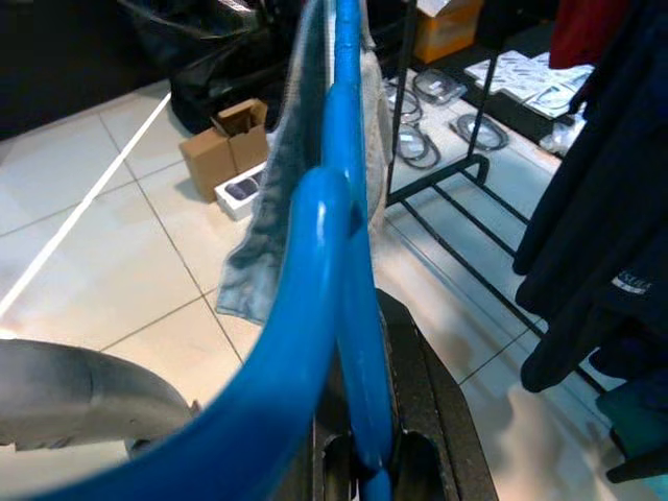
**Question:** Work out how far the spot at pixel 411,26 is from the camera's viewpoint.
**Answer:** From the lens, the spot at pixel 411,26 is about 77.7 cm away.

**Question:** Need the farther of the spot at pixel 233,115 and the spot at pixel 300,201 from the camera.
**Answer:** As for the spot at pixel 233,115 and the spot at pixel 300,201, the farther away is the spot at pixel 233,115.

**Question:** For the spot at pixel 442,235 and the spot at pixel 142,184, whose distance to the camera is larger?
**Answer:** Of the spot at pixel 442,235 and the spot at pixel 142,184, the one sitting further away is the spot at pixel 142,184.

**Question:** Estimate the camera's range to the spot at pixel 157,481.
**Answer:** Measured from the camera, the spot at pixel 157,481 is 6.3 cm away.

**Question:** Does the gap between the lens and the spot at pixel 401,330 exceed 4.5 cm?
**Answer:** yes

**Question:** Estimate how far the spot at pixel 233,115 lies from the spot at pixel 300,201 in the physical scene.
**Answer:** The spot at pixel 300,201 and the spot at pixel 233,115 sit about 128.0 cm from each other.

